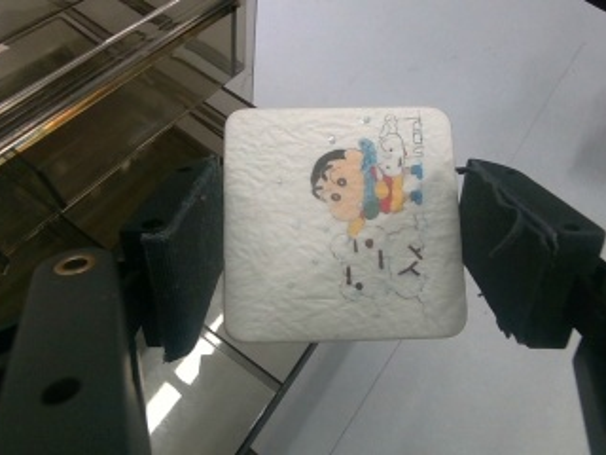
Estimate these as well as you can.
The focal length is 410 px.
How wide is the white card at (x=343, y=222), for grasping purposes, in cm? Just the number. 6.2
